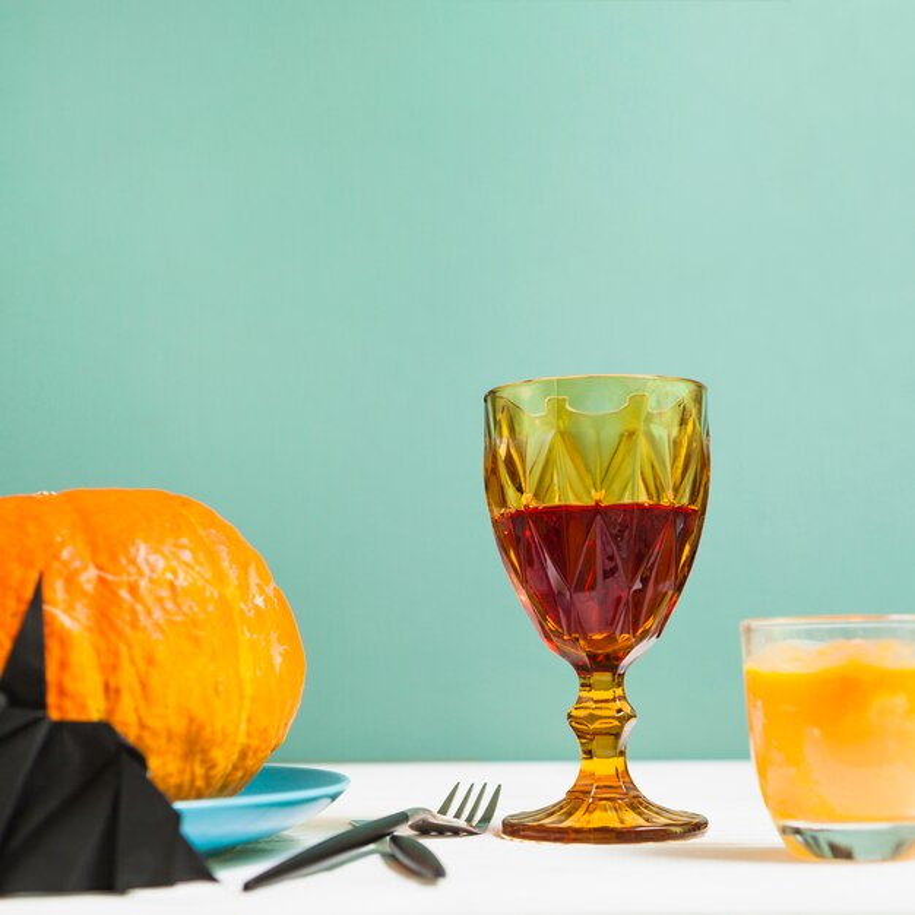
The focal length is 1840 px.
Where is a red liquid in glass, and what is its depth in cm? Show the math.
Position in the image: (598, 575)
Endpoints: (510, 576), (689, 570)
Span in the image = √((689 - 510)² + (576 - 570)²) = 179 px
Real span ≈ 6.6 cm
Distance from the camera = focal length × real span / span in the image = 1840 × 6.6 / 179 = 67.8 cm
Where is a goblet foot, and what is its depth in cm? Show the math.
Position in the image: (604, 822)
Endpoints: (502, 822), (708, 822)
Span in the image = 708 - 502 = 206 px
Real span ≈ 7.3 cm
Distance from the camera = focal length × real span / span in the image = 1840 × 7.3 / 206 = 65.2 cm
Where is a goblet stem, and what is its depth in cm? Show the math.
Position in the image: (602, 779)
Endpoints: (600, 671), (607, 842)
Span in the image = √((607 - 600)² + (842 - 671)²) = 171 px
Real span ≈ 6.1 cm
Distance from the camera = focal length × real span / span in the image = 1840 × 6.1 / 171 = 65.6 cm
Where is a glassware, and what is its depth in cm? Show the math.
Position in the image: (598, 560)
Endpoints: (594, 376), (602, 841)
Span in the image = √((602 - 594)² + (841 - 376)²) = 465 px
Real span ≈ 17.0 cm
Distance from the camera = focal length × real span / span in the image = 1840 × 17.0 / 465 = 67.3 cm
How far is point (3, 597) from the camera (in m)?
0.59
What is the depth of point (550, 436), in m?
0.68
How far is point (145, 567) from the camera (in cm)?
60.6
